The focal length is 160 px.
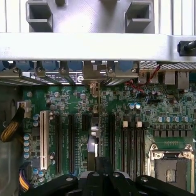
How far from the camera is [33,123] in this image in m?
0.237

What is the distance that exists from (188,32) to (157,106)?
0.473ft

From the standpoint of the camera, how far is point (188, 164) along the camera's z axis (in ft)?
0.849

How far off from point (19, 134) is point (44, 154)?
0.048m

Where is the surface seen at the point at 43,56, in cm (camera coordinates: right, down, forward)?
(-3.2, -2.5, 9.4)

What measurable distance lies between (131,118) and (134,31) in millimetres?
139

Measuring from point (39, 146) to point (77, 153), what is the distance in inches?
2.34

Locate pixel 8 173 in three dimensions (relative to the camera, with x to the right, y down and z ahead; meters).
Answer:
(-0.120, 0.102, 0.208)

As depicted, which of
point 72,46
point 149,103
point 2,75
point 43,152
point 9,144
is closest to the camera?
point 72,46

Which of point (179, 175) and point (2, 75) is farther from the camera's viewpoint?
point (179, 175)

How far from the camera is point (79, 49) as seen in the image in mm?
95

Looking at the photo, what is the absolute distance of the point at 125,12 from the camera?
0.884 ft

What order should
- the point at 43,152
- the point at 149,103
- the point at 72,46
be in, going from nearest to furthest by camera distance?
1. the point at 72,46
2. the point at 43,152
3. the point at 149,103

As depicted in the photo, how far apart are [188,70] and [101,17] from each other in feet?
0.515

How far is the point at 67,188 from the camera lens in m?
0.091

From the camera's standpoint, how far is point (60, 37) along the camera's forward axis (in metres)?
0.095

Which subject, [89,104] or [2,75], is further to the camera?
[89,104]

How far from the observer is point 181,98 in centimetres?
25.9

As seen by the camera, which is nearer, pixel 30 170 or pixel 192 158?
pixel 30 170

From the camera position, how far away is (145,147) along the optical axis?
9.98 inches

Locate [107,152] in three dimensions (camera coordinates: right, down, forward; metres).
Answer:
(0.014, 0.085, 0.249)

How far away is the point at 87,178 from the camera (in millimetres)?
100

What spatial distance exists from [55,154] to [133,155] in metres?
0.120
